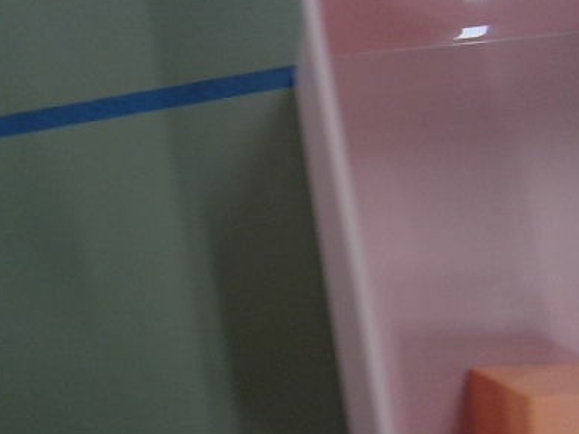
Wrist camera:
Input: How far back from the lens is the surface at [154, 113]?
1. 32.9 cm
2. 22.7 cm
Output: 1
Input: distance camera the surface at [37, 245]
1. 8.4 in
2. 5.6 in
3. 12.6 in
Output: 3
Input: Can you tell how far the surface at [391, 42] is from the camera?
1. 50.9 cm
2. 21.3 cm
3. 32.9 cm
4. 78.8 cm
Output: 3
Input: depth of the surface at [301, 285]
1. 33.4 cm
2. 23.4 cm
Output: 1
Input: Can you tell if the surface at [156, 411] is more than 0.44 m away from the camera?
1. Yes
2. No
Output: 2
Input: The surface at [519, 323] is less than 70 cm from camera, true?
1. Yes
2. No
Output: 1
